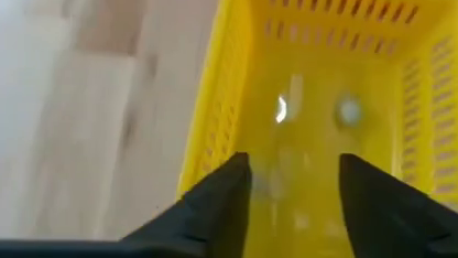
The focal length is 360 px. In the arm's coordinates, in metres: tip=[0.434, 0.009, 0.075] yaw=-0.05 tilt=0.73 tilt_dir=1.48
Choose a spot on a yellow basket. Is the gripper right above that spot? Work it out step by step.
Yellow basket: pixel (440, 118)
Spot straight below the gripper: (280, 205)
Gap right in the image ≈ 0.070 m
Gap up in the image ≈ 0.033 m
Image right, in the arm's axes = (cos(yaw), sin(yaw)) = (cos(-0.05), sin(-0.05)) = (0.999, -0.050)
Image up, in the arm's axes = (-sin(yaw), cos(yaw)) = (0.050, 0.999)
Move = gap right · image right + gap up · image up = 0.070 · (0.999, -0.050) + 0.033 · (0.050, 0.999) = (0.072, 0.029) m
Target = tip + move = (0.434, 0.009) + (0.072, 0.029) = (0.506, 0.038) m
Length of the move = √(0.072² + 0.029²) = 0.078 m
Lined up (within 0.02 m)? 0.078 ≥ 0.02, so no
